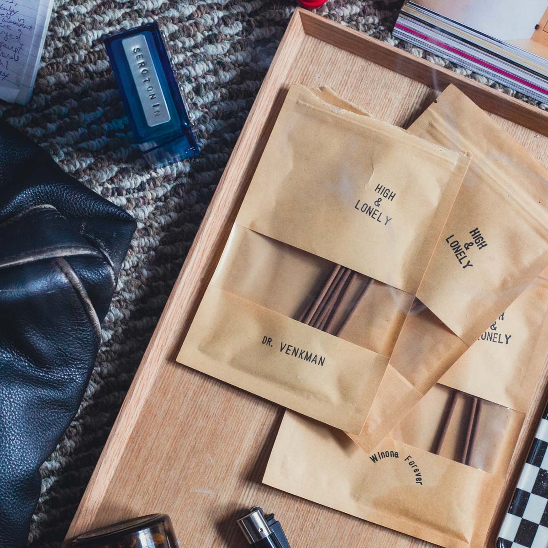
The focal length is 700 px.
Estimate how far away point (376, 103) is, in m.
0.483
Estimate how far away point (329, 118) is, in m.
0.454
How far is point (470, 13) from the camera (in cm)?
50.0
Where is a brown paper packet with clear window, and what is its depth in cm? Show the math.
Position in the image: (313, 236)
Endpoints: (269, 398), (377, 120)
Size in the image = √((377 − 269)² + (398 − 120)²) = 298 px
Real size ≈ 19.3 cm
Distance from the camera = focal length × real size / size in the image = 700 × 19.3 / 298 = 45.3 cm
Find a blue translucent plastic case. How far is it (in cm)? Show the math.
Position in the image: (150, 95)
Endpoints: (129, 29), (175, 161)
Size in the image = √((175 − 129)² + (161 − 29)²) = 140 px
Real size ≈ 9.4 cm
Distance from the camera = focal length × real size / size in the image = 700 × 9.4 / 140 = 47.0 cm
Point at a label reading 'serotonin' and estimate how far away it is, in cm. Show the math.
Position in the image: (145, 80)
Endpoints: (132, 36), (160, 123)
Size in the image = √((160 − 132)² + (123 − 36)²) = 91 px
Real size ≈ 6.1 cm
Distance from the camera = focal length × real size / size in the image = 700 × 6.1 / 91 = 46.9 cm
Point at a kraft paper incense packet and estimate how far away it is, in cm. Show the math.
Position in the image: (474, 251)
Endpoints: (371, 449), (516, 143)
Size in the image = √((516 − 371)² + (449 − 143)²) = 339 px
Real size ≈ 22.0 cm
Distance from the camera = focal length × real size / size in the image = 700 × 22.0 / 339 = 45.4 cm
